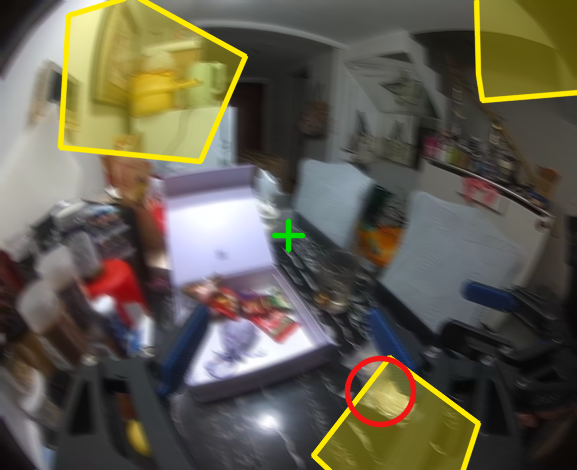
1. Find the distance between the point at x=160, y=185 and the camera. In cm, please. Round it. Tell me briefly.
Around 53 centimetres.
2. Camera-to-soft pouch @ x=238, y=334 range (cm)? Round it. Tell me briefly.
The depth is 34 centimetres.
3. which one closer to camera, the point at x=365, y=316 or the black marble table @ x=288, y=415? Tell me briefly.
It looks like the black marble table @ x=288, y=415 is nearer.
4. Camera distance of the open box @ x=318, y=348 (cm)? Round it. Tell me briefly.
Roughly 31 centimetres from the viewpoint.
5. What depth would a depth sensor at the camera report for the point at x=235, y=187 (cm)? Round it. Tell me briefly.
It's about 53 centimetres away.
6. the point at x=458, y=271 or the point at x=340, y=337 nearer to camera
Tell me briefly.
The point at x=340, y=337, I think.
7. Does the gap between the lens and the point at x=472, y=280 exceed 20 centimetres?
Yep
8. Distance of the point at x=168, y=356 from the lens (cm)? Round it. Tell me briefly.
I'd estimate 7 centimetres.
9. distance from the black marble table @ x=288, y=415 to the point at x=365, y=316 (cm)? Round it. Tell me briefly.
26 centimetres or so.
